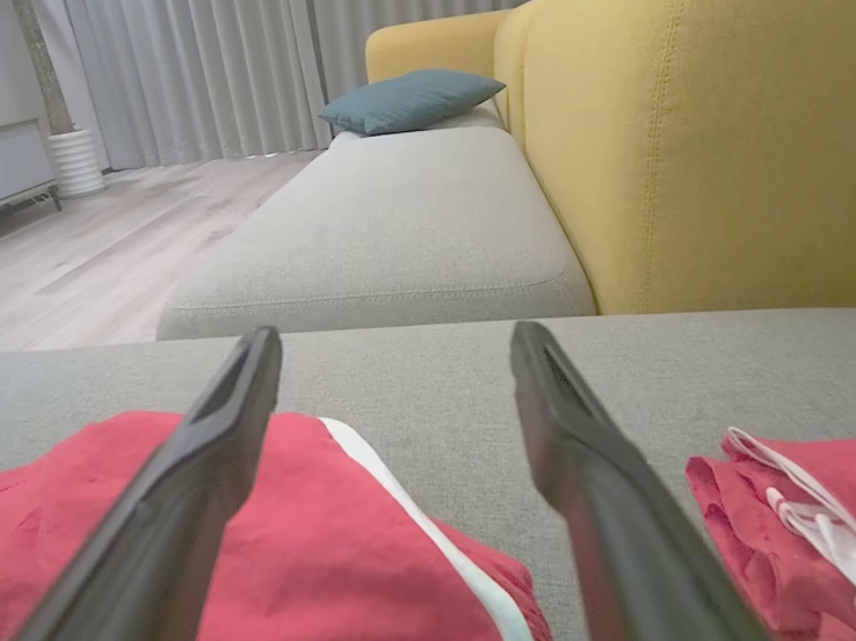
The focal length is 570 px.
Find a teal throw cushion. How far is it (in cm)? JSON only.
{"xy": [405, 103], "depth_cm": 172.0}
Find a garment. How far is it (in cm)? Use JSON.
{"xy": [354, 584], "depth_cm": 20.9}
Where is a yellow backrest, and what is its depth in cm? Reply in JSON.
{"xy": [745, 78], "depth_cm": 49.0}
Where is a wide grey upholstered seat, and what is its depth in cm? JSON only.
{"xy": [818, 373], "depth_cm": 36.6}
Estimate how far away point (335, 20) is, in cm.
356.4
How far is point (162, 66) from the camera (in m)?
3.795
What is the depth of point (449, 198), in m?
0.919
